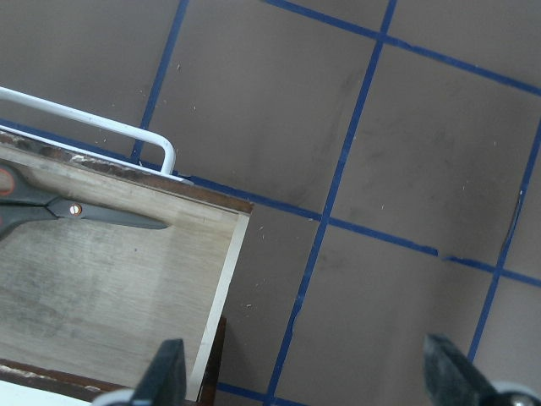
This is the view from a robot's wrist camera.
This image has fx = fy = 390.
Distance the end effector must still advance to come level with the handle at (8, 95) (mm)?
About 167 mm along the axis.
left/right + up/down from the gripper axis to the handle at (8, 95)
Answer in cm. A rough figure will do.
The gripper should go 23 cm left and 13 cm up.
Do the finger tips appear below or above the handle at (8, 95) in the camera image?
In the camera image, the finger tips are below the handle at (8, 95).
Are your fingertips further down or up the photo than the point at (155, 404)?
The fingertips are further up in the photo.
